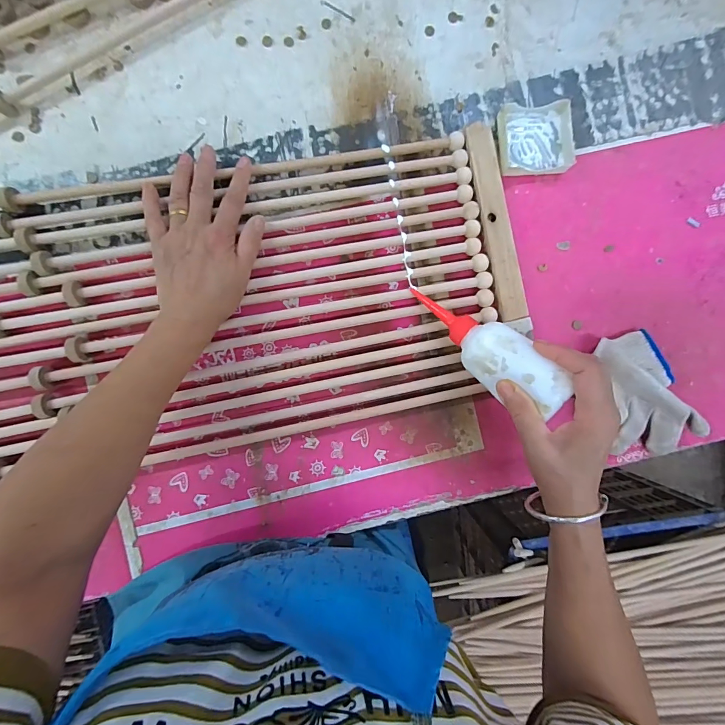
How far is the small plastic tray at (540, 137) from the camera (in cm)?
41.2
